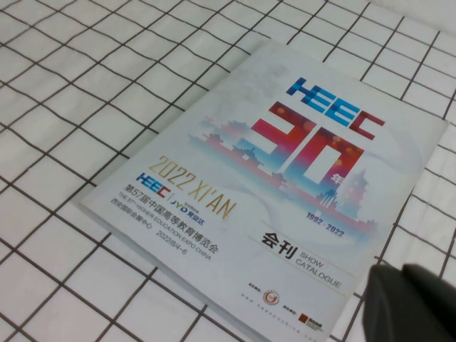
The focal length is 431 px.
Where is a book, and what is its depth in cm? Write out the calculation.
Location: (270, 186)
Edge pixels: (176, 120), (382, 248)
Span in the image = √((382 - 176)² + (248 - 120)²) = 243 px
Real span ≈ 21.7 cm
Distance from the camera = focal length · real span / span in the image = 431 · 21.7 / 243 = 38.5 cm
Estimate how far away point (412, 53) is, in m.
0.530
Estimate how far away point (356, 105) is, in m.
0.448
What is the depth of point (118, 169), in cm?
37.3
